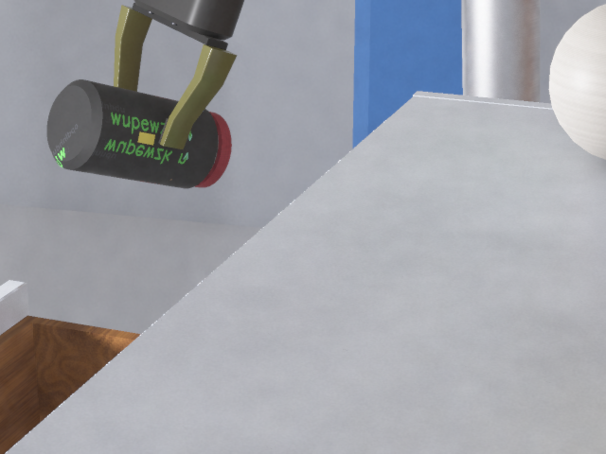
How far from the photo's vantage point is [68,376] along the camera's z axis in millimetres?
738

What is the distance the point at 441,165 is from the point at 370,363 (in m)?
0.184

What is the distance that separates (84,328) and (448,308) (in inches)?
15.11

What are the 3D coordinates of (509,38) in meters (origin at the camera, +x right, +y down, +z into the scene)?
(0.143, -0.130, 0.872)

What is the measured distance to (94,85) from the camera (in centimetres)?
99.7

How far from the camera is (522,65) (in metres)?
0.881

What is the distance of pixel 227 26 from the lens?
3.299 ft

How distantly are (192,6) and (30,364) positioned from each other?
1.188ft

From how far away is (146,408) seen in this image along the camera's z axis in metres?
0.325

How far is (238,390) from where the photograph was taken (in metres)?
0.335

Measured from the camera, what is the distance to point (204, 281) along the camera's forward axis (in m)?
0.404

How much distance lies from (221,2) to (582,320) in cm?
66.5

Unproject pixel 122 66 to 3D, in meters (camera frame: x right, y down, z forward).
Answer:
(-0.152, -0.135, 1.072)

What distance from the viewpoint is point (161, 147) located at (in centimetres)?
102.6

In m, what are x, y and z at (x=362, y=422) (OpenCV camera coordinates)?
(0.015, 0.049, 0.319)

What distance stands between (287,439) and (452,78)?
245.4cm

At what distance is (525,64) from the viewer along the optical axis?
882mm

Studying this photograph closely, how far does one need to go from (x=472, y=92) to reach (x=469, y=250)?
1.584 ft
